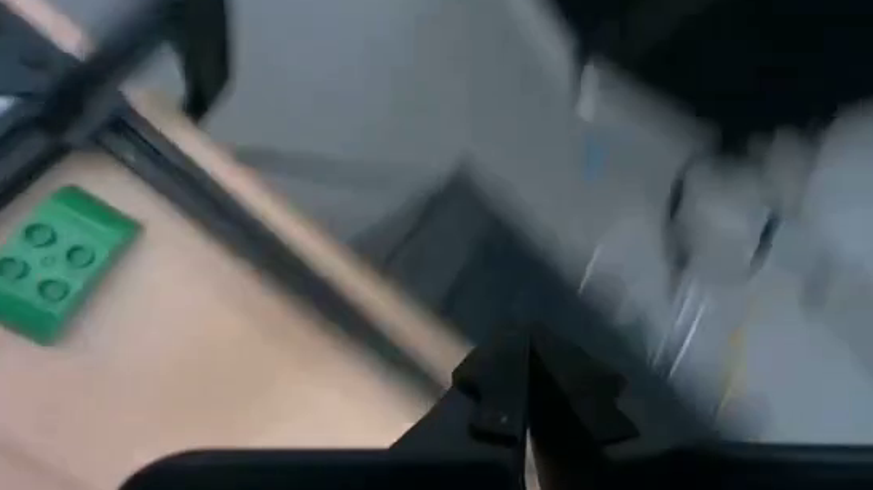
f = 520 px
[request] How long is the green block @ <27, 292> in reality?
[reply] 6.0cm
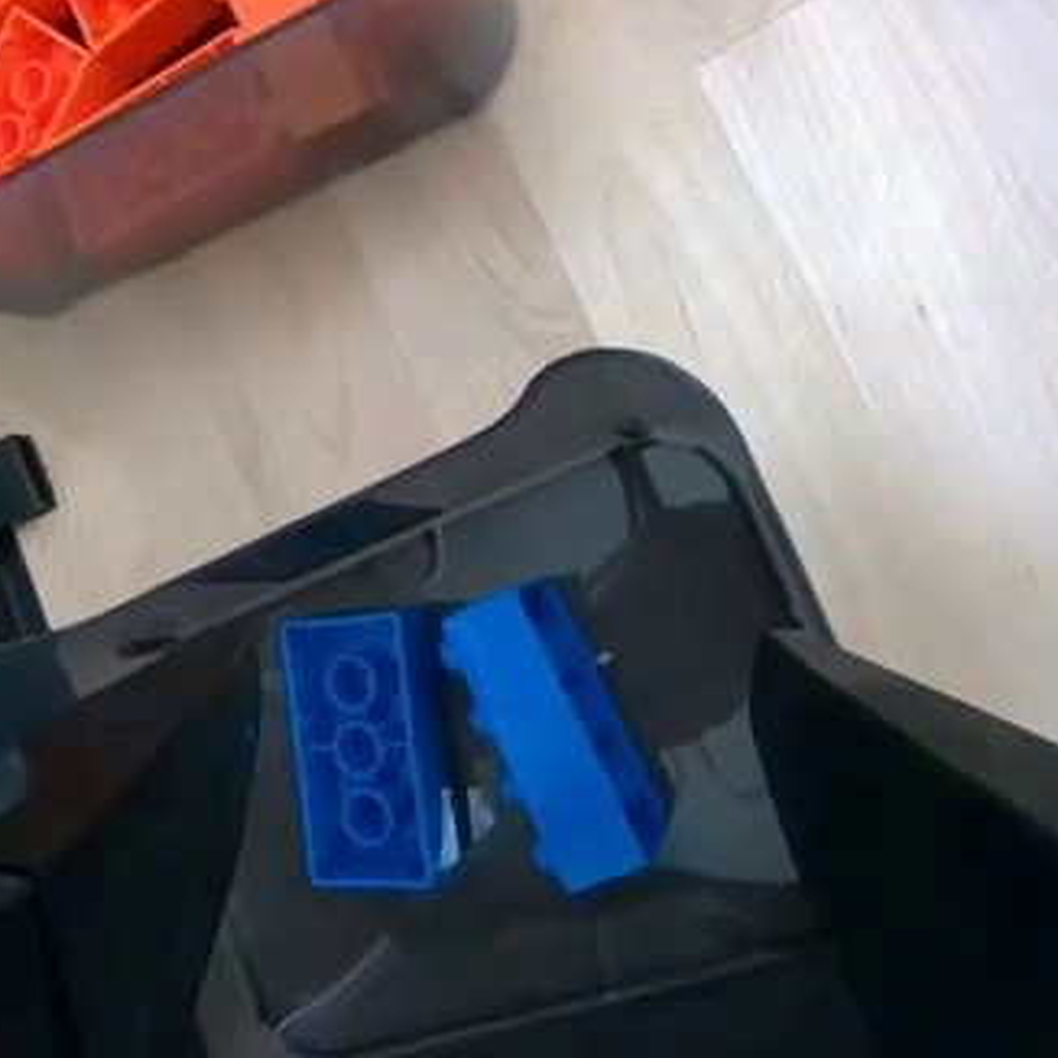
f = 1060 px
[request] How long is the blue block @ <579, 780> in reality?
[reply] 6.3cm
